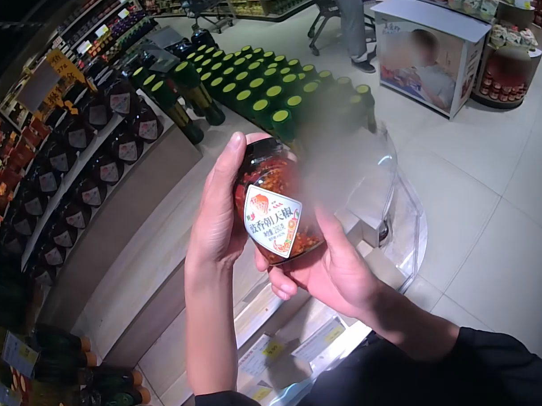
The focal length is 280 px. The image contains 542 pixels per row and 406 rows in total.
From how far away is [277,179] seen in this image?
0.730 feet

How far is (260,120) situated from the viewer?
690 mm

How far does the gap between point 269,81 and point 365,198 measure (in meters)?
0.432

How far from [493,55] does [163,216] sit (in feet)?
7.954

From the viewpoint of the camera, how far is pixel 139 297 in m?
0.628

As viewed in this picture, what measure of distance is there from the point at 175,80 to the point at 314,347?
34.23 inches

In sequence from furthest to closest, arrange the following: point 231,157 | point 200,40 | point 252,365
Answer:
point 200,40 → point 252,365 → point 231,157

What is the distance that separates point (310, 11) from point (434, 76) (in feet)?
9.098

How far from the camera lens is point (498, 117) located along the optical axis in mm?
1820

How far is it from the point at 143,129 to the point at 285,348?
2.298 ft

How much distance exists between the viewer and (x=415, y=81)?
185.8 centimetres

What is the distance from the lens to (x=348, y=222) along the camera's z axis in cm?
67.0

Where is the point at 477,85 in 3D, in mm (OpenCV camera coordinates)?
(1774, -1095, 1764)

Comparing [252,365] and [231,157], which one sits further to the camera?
[252,365]

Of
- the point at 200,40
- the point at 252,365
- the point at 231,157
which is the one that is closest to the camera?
the point at 231,157

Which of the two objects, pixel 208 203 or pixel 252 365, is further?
pixel 252 365

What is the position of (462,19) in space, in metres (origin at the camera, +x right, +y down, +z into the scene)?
(1.287, -1.378, 1.282)

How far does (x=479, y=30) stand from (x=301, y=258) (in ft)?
6.748

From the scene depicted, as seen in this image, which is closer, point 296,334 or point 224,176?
point 224,176

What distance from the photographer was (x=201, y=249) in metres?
0.244

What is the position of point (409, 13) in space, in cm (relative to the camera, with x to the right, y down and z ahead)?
(88.8, -136.6, 140.6)

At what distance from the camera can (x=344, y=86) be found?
793 millimetres

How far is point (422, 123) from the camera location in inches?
80.49
